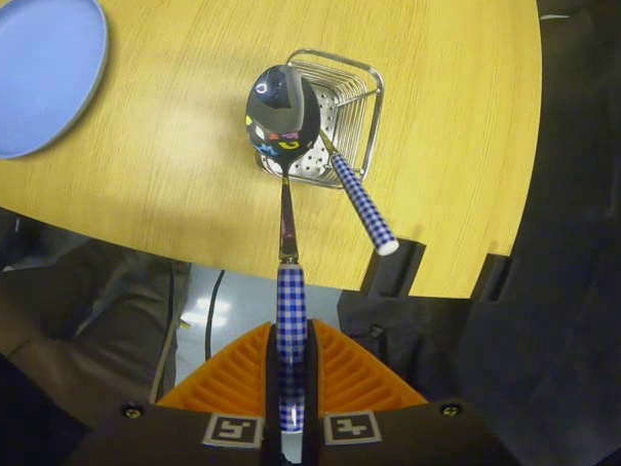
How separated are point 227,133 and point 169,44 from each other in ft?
0.39

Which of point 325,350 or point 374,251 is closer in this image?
point 325,350

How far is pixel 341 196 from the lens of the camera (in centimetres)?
33.6

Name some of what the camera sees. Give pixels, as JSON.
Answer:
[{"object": "fork", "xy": [360, 201]}, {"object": "spoon", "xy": [284, 118]}, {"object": "wire holder", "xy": [348, 109]}]

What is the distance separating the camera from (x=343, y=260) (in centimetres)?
35.4

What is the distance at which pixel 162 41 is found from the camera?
24.7 cm

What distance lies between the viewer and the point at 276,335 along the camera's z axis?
0.443 feet

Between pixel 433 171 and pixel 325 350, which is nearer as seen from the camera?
pixel 325 350

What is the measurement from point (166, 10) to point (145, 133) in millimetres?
148

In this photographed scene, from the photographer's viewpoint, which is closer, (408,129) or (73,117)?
(73,117)

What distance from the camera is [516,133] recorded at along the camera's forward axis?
14.47 inches

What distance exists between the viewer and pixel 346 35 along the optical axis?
0.29 meters

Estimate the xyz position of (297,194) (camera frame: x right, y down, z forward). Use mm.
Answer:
(-13, -42, 323)

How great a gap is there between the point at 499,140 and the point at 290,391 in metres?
0.40

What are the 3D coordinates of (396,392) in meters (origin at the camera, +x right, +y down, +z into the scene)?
(0.027, 0.058, 0.092)

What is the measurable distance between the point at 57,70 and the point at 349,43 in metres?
0.30

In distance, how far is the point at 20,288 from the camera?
1.180ft

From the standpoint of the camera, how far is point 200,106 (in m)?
0.28
